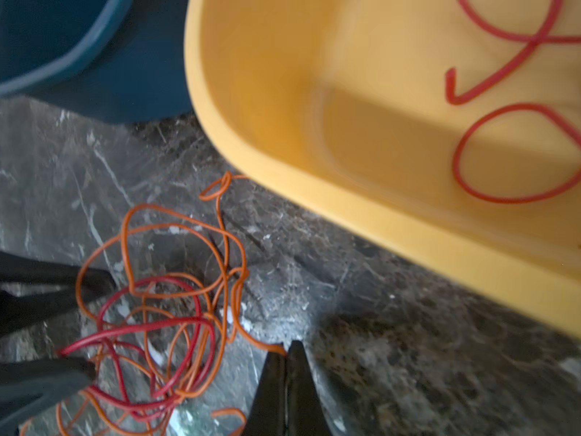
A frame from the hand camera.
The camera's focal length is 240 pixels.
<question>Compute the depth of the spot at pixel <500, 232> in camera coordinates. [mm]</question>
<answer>80 millimeters</answer>
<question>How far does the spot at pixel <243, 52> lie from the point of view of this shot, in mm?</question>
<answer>78 millimeters</answer>
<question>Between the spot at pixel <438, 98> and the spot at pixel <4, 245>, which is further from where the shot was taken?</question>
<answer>the spot at pixel <4, 245></answer>
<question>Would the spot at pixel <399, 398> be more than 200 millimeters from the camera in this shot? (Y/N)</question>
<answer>N</answer>
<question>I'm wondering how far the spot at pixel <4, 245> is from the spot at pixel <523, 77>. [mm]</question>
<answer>446 millimeters</answer>
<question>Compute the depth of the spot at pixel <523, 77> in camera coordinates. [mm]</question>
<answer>84 millimeters</answer>
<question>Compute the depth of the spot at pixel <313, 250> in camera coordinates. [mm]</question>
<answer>113 millimeters</answer>
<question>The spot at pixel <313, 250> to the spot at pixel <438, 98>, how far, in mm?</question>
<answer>76 millimeters</answer>
